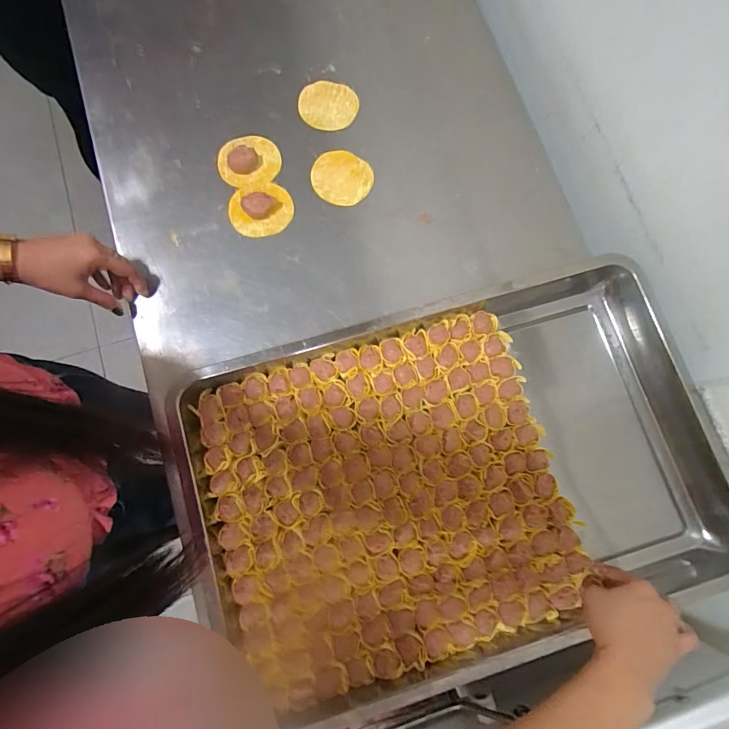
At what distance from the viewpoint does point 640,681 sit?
1.107ft

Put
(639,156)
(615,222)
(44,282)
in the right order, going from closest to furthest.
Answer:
(44,282)
(639,156)
(615,222)

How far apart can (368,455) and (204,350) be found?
0.242m

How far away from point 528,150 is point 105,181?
22.96 inches

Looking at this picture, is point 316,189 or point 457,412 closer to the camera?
point 457,412

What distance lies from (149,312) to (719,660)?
0.761 meters

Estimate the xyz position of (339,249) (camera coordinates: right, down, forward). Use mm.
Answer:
(-34, -155, 572)

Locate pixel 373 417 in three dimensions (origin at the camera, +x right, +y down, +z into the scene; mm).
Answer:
(11, 62, 493)

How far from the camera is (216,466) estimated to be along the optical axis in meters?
0.478

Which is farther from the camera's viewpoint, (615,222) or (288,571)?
(615,222)

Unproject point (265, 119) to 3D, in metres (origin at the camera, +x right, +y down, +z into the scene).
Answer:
(-0.141, -0.349, 0.602)

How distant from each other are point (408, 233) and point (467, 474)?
1.058 feet

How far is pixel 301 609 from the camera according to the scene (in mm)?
455

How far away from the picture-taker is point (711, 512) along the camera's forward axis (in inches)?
20.29

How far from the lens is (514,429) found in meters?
0.495

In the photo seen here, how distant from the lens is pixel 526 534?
477mm

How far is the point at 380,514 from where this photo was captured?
1.562 feet

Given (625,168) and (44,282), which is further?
(625,168)

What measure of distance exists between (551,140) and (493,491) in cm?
52.0

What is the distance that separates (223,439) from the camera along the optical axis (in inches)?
19.06

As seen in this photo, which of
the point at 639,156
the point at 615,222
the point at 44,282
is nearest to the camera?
the point at 44,282

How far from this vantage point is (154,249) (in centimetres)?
55.9

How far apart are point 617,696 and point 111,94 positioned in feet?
2.912
